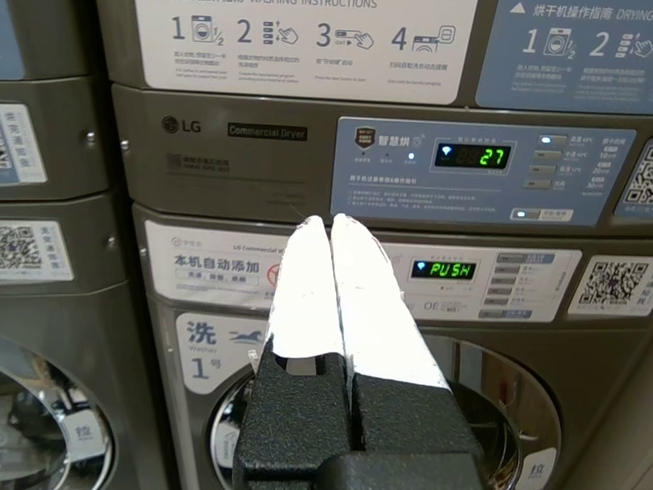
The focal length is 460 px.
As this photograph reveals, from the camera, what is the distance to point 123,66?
1.371 ft

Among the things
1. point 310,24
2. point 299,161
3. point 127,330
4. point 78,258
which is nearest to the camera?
point 310,24

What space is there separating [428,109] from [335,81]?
8.8 centimetres

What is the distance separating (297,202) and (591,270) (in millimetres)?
343

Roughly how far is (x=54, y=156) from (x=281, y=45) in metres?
0.271

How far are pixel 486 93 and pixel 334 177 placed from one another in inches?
6.04

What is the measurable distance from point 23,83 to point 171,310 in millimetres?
292

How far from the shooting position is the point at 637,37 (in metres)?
0.402

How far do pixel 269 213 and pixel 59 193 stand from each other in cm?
23.8

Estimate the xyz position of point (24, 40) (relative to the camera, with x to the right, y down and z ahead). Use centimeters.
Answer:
(-28.1, -19.1, 40.7)

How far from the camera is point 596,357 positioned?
63.0cm

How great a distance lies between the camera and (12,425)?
68.9 centimetres

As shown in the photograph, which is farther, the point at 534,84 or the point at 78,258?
the point at 78,258

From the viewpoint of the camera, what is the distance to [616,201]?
48.9cm

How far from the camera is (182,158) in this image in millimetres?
452

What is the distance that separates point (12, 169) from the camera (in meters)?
0.466

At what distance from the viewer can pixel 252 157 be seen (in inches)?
17.64

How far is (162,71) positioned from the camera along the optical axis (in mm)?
409

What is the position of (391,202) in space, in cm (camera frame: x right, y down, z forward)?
(6.4, -4.3, 47.0)

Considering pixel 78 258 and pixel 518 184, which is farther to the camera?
pixel 78 258

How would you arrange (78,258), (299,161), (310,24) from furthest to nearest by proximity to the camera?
(78,258)
(299,161)
(310,24)

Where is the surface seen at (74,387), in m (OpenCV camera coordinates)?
(-0.373, 0.211, 0.652)
